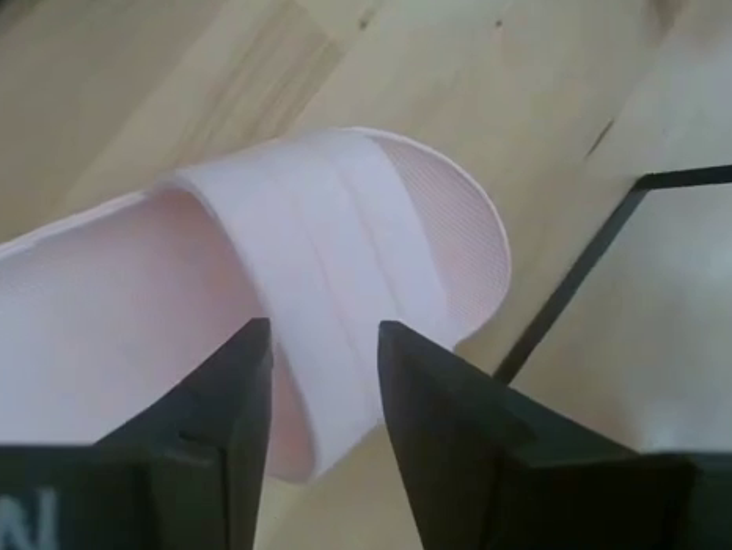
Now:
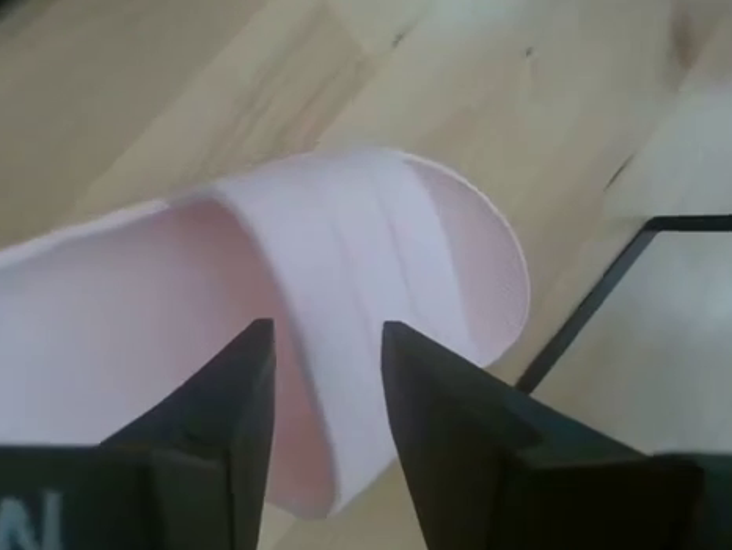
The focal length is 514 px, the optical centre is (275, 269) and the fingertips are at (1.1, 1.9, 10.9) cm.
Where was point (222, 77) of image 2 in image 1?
[192, 73]
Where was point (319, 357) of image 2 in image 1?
[293, 339]
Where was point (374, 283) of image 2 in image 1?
[343, 265]
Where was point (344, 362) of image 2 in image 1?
[318, 344]
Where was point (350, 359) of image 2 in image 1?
[324, 341]
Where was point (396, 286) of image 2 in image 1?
[368, 269]
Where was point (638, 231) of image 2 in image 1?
[628, 191]
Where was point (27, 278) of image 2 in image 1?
[18, 274]
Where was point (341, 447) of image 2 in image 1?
[319, 419]
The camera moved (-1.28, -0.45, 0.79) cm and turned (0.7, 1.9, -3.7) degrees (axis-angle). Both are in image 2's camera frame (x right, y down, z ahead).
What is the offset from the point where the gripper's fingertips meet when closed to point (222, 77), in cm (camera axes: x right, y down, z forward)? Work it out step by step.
Match in image 1: (192, 73)
Lens distortion: small
With the camera's turn undone = (192, 73) rotated by (-0.7, -1.9, 3.7) degrees = (188, 74)
Disparity in x = 188 - 222 = -34 px
Pixels from centre = 188 - 275 = -87 px
Depth = (focal length * move right - pixels from centre * move ahead) / disparity = (514 * (-1.28) - (-87) * 0.79) / (-34) = (-657.92 - (-68.73)) / (-34) = -589.19 / (-34) = 17.3 cm
Right of the camera = (x - centre x) * depth / focal length = (222 - 275) * 17.3 / 514 = -1.8 cm
Down from the camera = (y - centre y) * depth / focal length = (77 - 269) * 17.3 / 514 = -6.5 cm
Offset = (right, down, depth) - fingertips = (-1.8, -6.5, 17.3) - (1.1, 1.9, 10.9) = (-2.9, -8.4, 6.4) cm
Between the fingers? no
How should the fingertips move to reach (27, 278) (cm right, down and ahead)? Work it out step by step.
Match in image 1: (18, 274)
Lens distortion: small
With the camera's turn undone = (18, 274) rotated by (-0.7, -1.9, 3.7) degrees = (-4, 263)
Disparity in x = -4 - 27 = -31 px
Pixels from centre = -4 - 275 = -279 px
Depth = (focal length * move right - pixels from centre * move ahead) / disparity = (514 * (-1.28) - (-279) * 0.79) / (-31) = (-657.92 - (-220.41)) / (-31) = -437.51 / (-31) = 14.1 cm
Right of the camera = (x - centre x) * depth / focal length = (27 - 275) * 14.1 / 514 = -6.8 cm
Down from the camera = (y - centre y) * depth / focal length = (278 - 269) * 14.1 / 514 = 0.2 cm
Offset = (right, down, depth) - fingertips = (-6.8, 0.2, 14.1) - (1.1, 1.9, 10.9) = (-7.9, -1.7, 3.2) cm
Between the fingers? no
